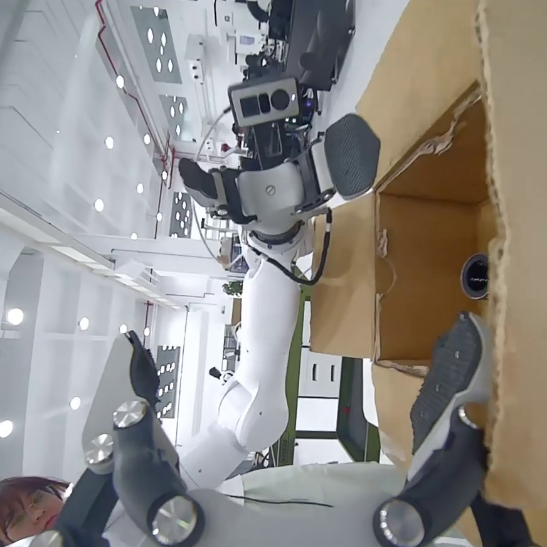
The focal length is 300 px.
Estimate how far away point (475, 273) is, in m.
0.33
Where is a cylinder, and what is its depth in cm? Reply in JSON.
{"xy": [474, 276], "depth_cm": 33.5}
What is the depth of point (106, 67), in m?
4.96
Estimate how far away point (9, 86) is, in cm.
334.1
